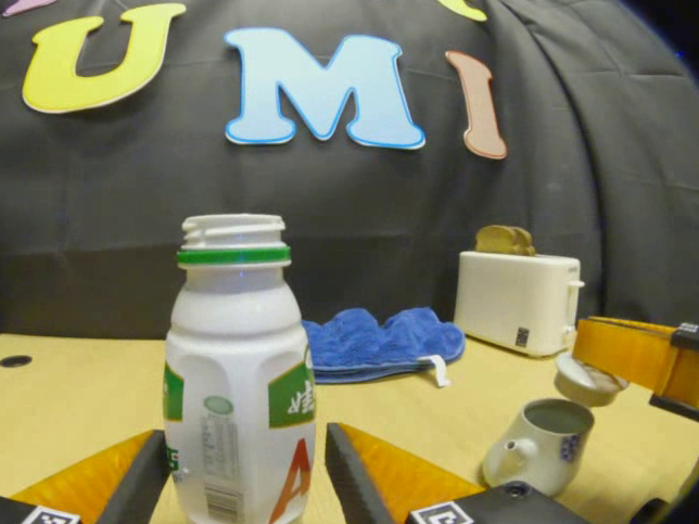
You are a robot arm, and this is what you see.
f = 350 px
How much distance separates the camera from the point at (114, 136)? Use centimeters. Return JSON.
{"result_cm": 45.5}
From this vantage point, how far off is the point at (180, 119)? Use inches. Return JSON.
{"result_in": 19.3}
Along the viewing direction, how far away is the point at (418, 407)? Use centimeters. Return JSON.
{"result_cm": 34.6}
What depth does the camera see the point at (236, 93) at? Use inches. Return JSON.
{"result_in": 20.4}
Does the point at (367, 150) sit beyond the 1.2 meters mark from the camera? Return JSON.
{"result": false}
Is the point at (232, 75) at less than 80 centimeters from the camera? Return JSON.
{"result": true}
